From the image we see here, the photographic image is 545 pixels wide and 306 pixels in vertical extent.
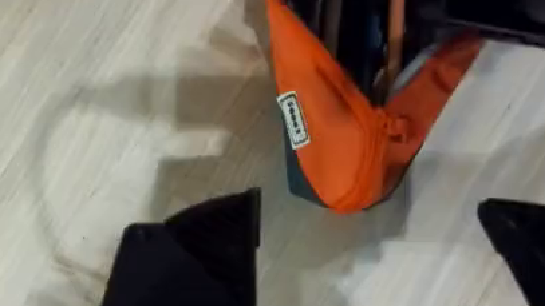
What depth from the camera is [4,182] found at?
1.087ft

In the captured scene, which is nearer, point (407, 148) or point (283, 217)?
point (407, 148)

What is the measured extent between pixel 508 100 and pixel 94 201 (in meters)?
0.325

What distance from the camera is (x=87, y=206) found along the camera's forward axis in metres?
0.340

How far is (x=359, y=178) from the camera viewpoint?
0.962 ft

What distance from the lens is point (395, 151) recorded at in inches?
11.81

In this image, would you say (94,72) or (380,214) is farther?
(380,214)

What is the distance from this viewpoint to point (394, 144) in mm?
297

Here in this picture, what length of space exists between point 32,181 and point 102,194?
48mm

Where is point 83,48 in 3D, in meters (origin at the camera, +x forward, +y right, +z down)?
(0.341, -0.131, -0.072)

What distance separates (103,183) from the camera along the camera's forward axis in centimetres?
34.2

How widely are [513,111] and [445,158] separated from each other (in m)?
0.068

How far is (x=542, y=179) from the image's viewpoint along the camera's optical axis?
15.64 inches

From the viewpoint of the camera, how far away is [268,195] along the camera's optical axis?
36.0 centimetres

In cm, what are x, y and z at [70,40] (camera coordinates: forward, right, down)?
(33.9, -14.0, -7.8)

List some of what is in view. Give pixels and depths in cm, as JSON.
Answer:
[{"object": "table", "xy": [78, 51], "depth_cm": 34.0}]

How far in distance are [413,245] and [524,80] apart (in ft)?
0.519
